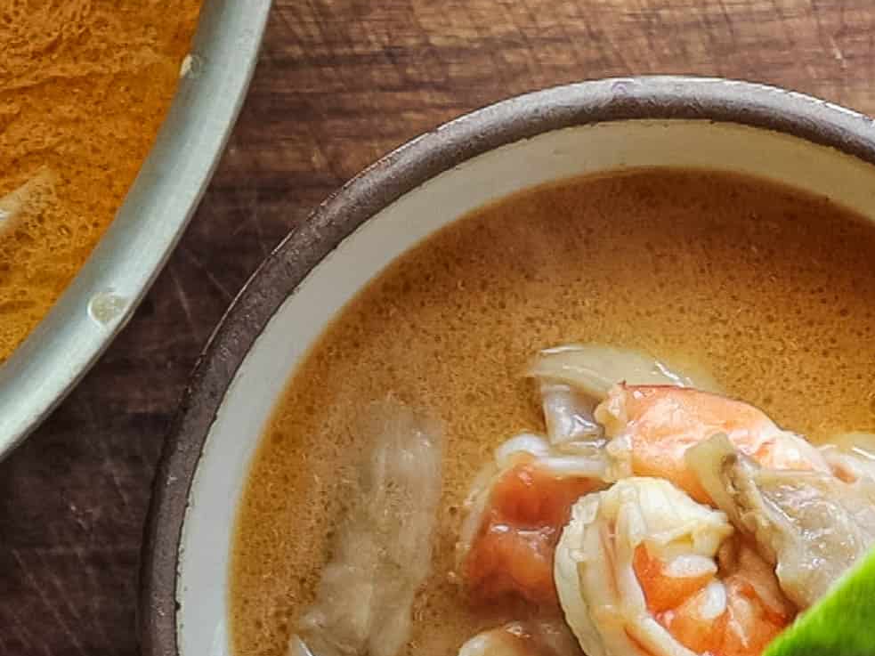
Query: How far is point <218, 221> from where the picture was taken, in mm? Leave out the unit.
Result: 412
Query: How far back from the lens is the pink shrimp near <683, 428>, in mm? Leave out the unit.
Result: 373
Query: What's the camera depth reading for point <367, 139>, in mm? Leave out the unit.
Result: 412
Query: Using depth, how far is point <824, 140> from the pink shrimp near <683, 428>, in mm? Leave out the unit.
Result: 48
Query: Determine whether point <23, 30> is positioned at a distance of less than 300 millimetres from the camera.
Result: No
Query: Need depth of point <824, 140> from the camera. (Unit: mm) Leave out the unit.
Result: 372
